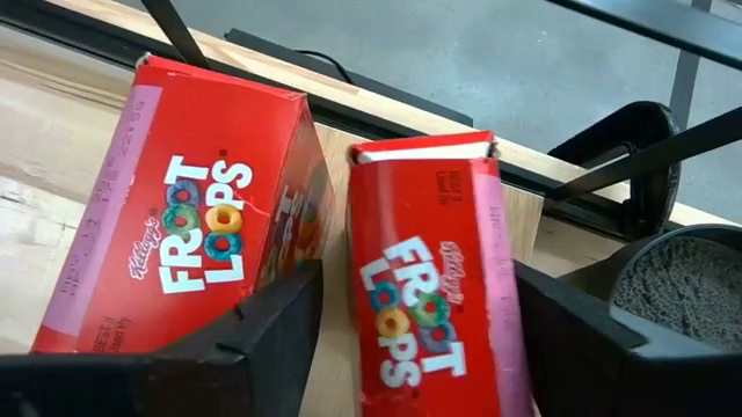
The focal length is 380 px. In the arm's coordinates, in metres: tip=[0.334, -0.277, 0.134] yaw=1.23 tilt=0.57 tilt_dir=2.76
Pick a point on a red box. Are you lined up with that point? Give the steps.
Red box: pixel (423, 174)
Where the gripper would land: (414, 273)
Error right in the image ≈ -0.002 m
Error up in the image ≈ 0.021 m
Image right, in the arm's axes = (cos(yaw), sin(yaw)) = (cos(1.23), sin(1.23)) = (0.334, 0.942)
Image up, in the arm's axes = (-sin(yaw), cos(yaw)) = (-0.942, 0.334)
Move = error right · image right + error up · image up = -0.002 · (0.334, 0.942) + 0.021 · (-0.942, 0.334) = (-0.020, 0.005) m
Target = tip + move = (0.334, -0.277) + (-0.020, 0.005) = (0.314, -0.272) m
Length of the move = √((-0.020)² + 0.005²) = 0.021 m
Lined up (within 0.02 m)? 0.021 ≥ 0.02, so no
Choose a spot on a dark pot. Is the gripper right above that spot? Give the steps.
Dark pot: pixel (684, 278)
Where the gripper would land: (414, 273)
Error right in the image ≈ 0.135 m
Error up in the image ≈ 0.001 m
Image right, in the arm's axes = (cos(yaw), sin(yaw)) = (cos(1.23), sin(1.23)) = (0.334, 0.942)
Image up, in the arm's axes = (-sin(yaw), cos(yaw)) = (-0.942, 0.334)
Move = error right · image right + error up · image up = 0.135 · (0.334, 0.942) + 0.001 · (-0.942, 0.334) = (0.044, 0.128) m
Target = tip + move = (0.334, -0.277) + (0.044, 0.128) = (0.378, -0.149) m
Length of the move = √(0.044² + 0.128²) = 0.135 m
Lined up (within 0.02 m)? 0.135 ≥ 0.02, so no
